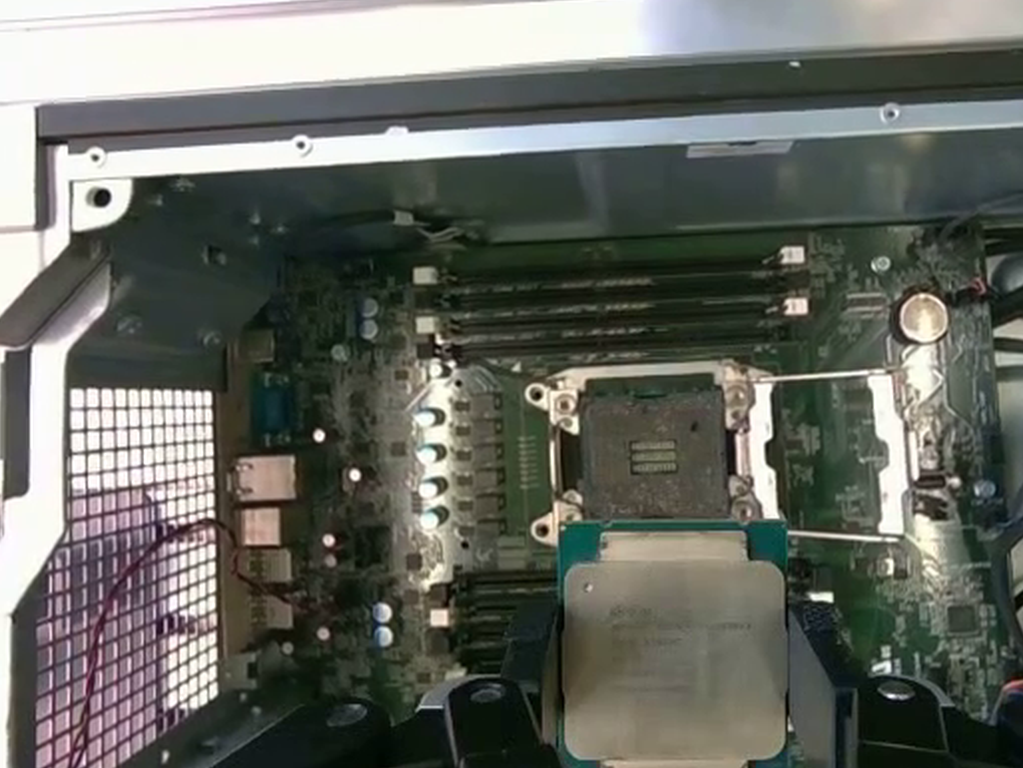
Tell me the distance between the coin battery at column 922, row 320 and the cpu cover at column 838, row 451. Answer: About 6.4 centimetres apart.
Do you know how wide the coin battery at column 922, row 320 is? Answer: Roughly 2.2 centimetres.
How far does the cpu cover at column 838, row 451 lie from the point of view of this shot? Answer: 32.4 centimetres, roughly.
